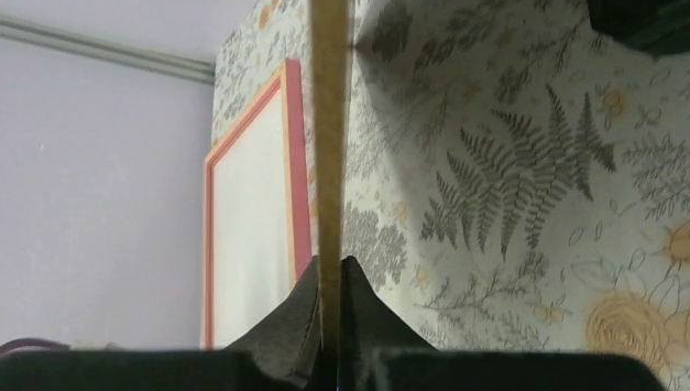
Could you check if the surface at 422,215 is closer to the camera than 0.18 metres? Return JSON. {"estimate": false}
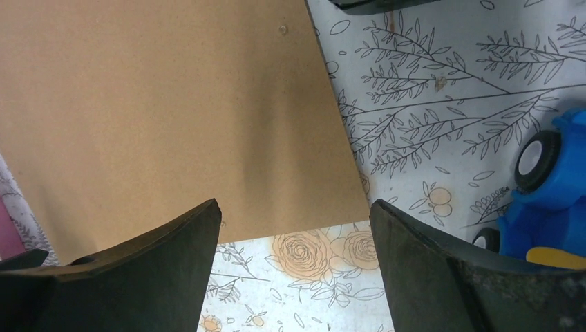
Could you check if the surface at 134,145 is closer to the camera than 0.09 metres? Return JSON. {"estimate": false}
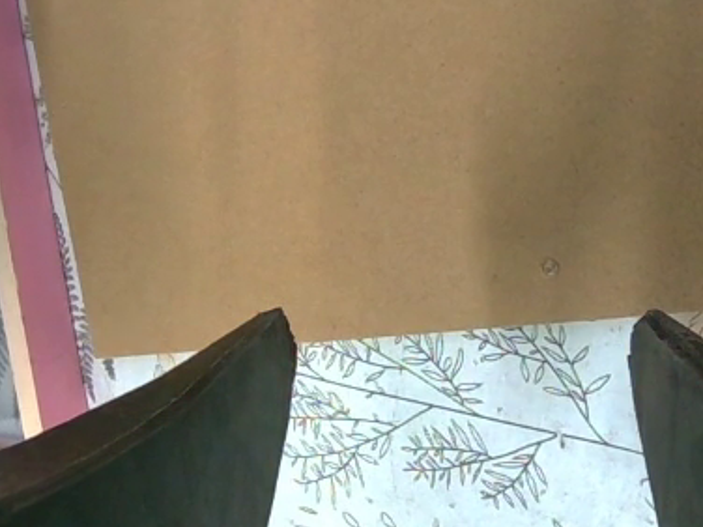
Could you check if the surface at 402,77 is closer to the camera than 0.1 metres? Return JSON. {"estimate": false}
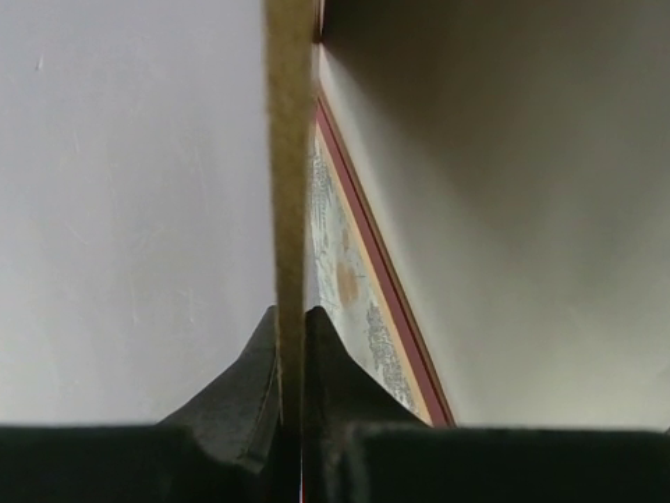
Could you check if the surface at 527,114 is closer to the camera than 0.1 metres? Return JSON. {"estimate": false}
